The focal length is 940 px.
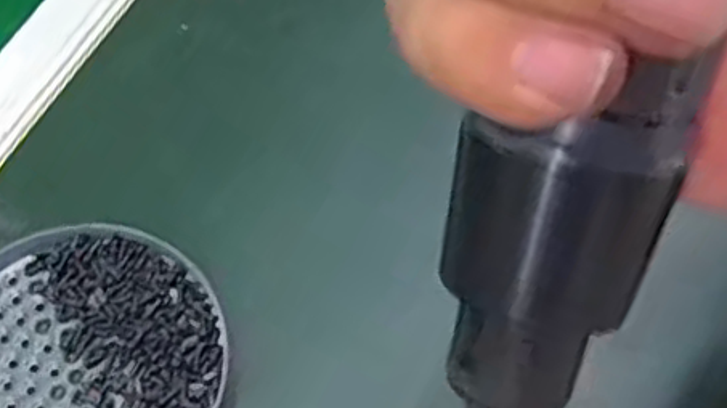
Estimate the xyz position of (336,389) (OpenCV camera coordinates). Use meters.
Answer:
(-0.010, 0.067, 0.339)

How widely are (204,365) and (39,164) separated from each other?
128 mm

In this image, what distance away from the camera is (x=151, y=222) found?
370 mm

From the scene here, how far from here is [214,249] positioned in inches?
14.18

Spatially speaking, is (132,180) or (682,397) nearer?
(682,397)

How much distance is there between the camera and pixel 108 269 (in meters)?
0.34

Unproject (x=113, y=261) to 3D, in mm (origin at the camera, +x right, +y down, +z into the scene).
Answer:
(-95, 21, 346)

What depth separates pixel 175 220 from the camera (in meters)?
0.37

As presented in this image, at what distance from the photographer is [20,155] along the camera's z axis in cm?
39.0

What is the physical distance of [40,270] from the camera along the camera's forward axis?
0.35 meters

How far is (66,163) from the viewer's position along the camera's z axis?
388 millimetres

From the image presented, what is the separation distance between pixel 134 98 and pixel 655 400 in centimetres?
23.8

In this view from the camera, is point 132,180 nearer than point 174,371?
No

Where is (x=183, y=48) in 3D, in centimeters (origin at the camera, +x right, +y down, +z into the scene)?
(-8.1, -7.0, 41.8)

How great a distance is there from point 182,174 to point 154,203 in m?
0.02

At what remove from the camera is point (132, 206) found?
1.232 ft

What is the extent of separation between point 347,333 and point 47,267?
11.7cm

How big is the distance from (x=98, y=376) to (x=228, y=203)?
0.09m

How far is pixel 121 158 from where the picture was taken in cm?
38.8

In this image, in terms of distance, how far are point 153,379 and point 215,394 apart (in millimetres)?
23
